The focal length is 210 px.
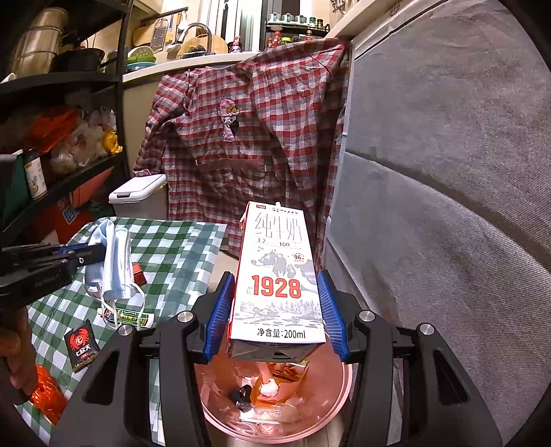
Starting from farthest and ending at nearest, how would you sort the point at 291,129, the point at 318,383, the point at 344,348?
the point at 291,129 > the point at 318,383 > the point at 344,348

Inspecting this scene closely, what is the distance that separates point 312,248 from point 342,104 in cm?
39.1

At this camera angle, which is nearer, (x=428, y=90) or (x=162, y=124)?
(x=428, y=90)

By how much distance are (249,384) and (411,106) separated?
0.632m

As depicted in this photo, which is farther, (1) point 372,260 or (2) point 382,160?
(1) point 372,260

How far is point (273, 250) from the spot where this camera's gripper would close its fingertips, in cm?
2.1

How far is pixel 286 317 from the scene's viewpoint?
3.86 inches

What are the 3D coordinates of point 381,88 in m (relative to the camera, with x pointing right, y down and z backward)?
(0.150, -0.194, -0.226)

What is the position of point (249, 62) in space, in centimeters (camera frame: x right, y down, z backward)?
(-7.7, -48.4, -48.6)

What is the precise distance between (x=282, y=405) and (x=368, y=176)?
1.572 feet

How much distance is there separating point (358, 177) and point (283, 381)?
1.430 feet

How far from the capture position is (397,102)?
19.5 centimetres

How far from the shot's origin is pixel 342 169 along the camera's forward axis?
0.397 meters

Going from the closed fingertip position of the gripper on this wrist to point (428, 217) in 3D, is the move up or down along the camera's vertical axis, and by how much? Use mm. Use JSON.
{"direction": "up", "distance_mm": 44}

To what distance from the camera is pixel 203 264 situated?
399mm

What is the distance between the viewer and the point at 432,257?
0.155 meters

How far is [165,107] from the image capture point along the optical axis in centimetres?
63.6

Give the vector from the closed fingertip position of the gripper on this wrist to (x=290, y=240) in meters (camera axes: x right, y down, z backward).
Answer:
(0.009, -0.026, -0.015)

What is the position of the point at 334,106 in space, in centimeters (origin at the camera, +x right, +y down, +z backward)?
(13.5, -26.9, -41.3)

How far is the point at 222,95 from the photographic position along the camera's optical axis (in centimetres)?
60.2

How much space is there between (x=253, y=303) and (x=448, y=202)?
0.172 m

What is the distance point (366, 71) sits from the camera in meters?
0.258

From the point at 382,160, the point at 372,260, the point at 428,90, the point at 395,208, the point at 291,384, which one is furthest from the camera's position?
the point at 291,384

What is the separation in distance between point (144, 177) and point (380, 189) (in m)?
0.871

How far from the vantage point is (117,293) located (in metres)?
0.136

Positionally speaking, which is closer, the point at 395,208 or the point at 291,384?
the point at 395,208

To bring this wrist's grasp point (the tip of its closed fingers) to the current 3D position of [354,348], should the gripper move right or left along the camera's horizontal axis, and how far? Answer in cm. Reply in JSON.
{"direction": "right", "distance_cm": 2.8}
